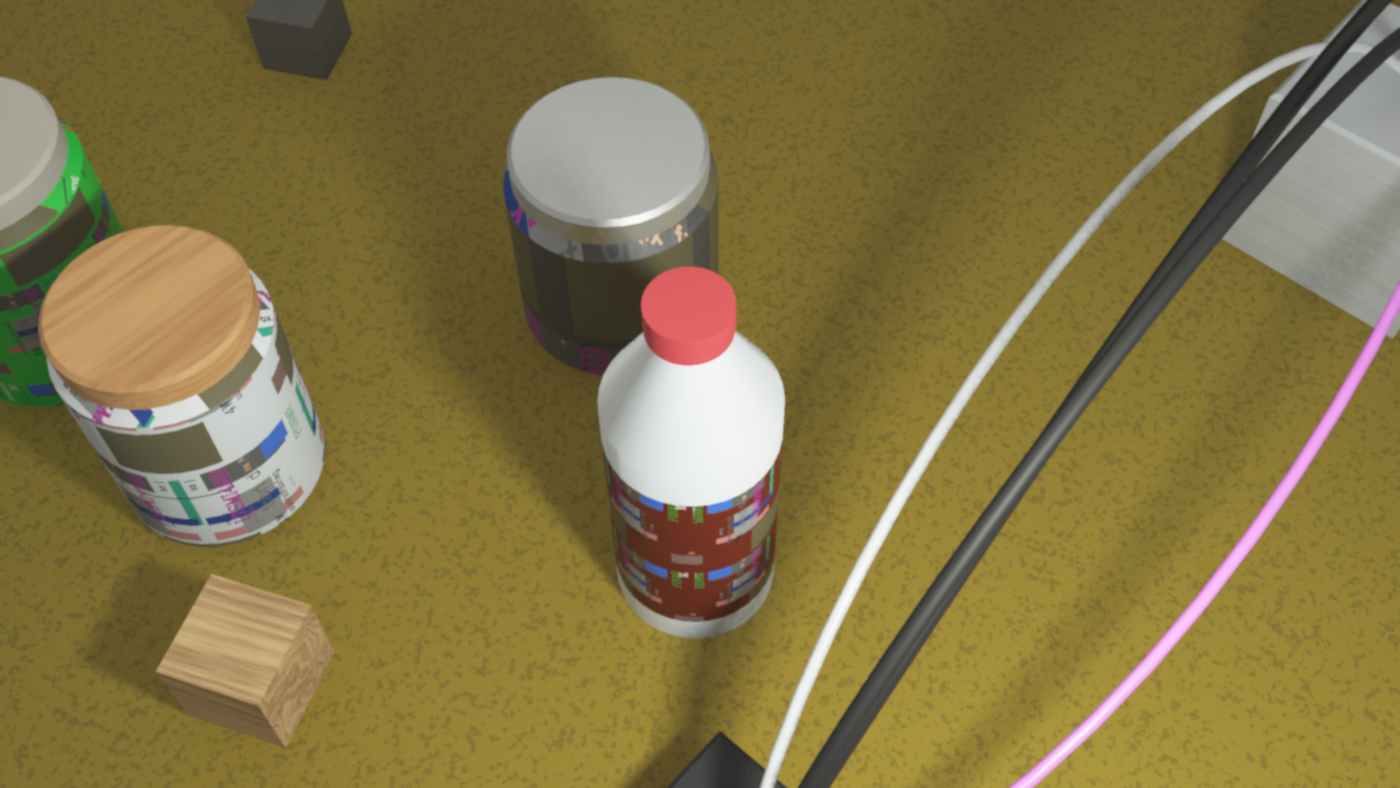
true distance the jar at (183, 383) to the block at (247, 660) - 11 centimetres
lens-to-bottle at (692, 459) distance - 50 centimetres
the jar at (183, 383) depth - 54 centimetres
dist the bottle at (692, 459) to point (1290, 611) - 27 centimetres
